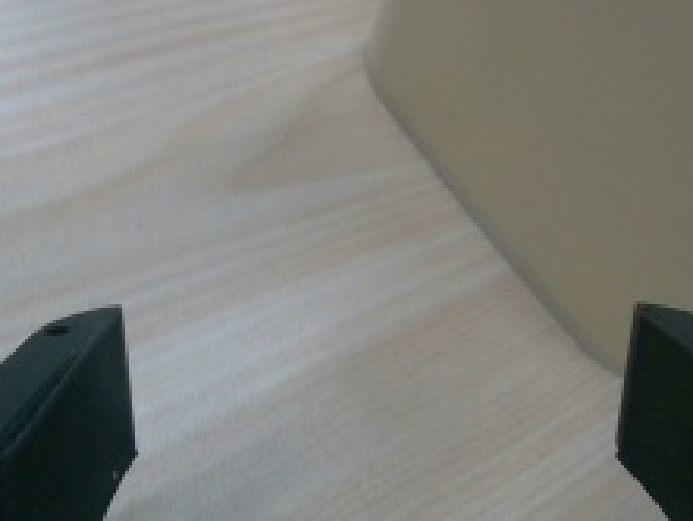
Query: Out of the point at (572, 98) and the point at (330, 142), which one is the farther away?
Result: point at (330, 142)
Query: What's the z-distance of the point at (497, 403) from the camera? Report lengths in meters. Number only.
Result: 0.165
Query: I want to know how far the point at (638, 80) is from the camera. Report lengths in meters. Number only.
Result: 0.143
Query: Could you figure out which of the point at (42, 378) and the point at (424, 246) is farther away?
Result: point at (424, 246)
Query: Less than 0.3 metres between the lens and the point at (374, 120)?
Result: yes
